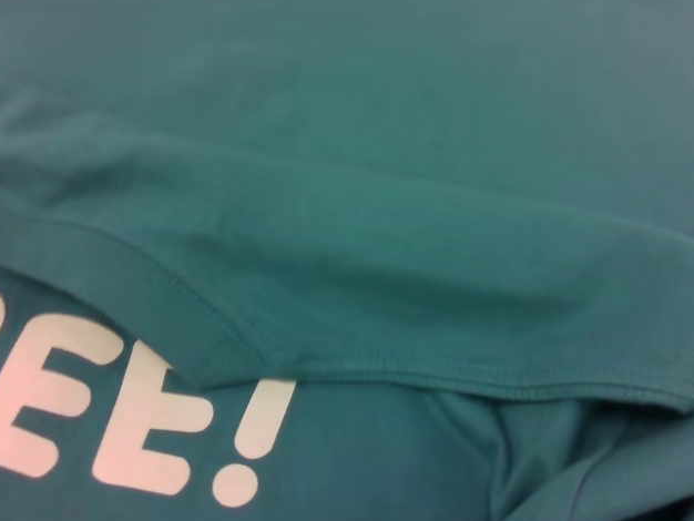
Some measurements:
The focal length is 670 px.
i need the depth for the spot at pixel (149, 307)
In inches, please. Its depth is about 9.4 in.
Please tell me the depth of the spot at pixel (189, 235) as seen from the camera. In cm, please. It's 25.5 cm away.
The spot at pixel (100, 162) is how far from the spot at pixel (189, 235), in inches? Just about 2.0 in.
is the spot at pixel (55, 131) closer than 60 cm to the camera Yes
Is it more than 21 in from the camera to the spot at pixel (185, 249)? No
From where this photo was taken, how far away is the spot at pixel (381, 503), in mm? Looks like 209 mm.
